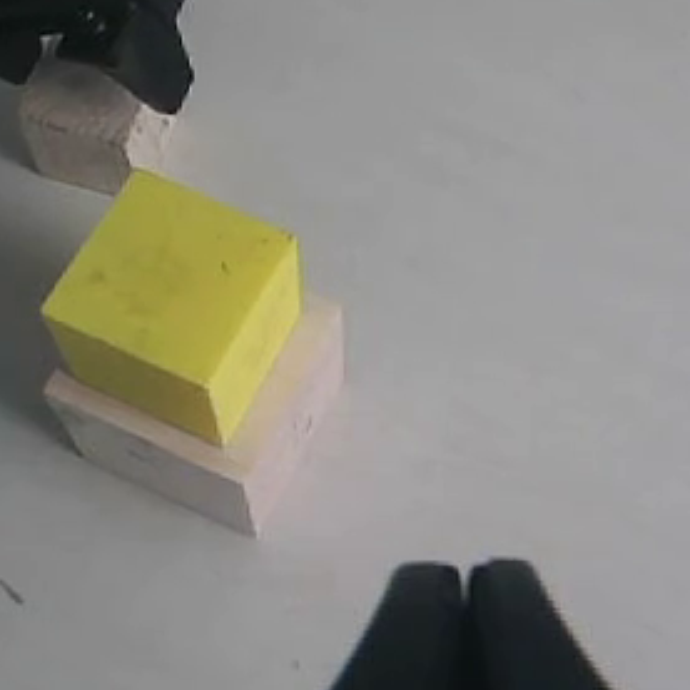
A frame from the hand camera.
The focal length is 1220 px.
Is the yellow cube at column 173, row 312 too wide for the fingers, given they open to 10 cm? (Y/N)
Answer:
N
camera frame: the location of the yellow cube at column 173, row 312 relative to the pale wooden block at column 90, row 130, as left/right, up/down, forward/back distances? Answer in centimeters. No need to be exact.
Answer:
7 cm to the right, 8 cm down and 14 cm back
